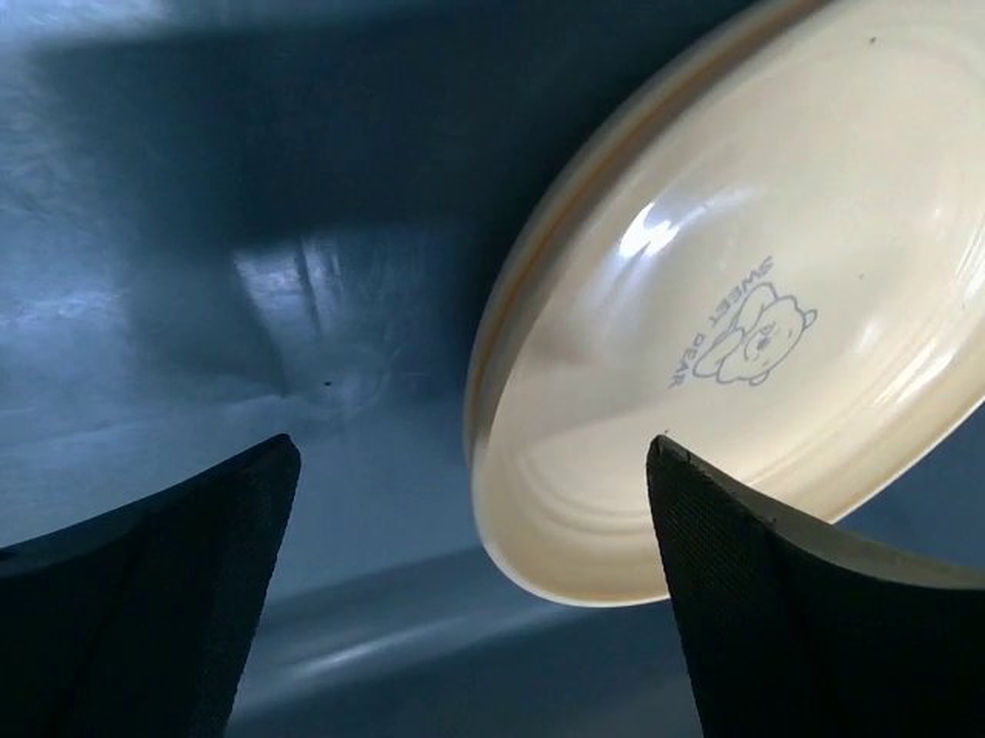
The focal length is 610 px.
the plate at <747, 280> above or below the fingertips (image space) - above
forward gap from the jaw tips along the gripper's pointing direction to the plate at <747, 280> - 4 centimeters
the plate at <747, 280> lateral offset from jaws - right: 8 centimeters
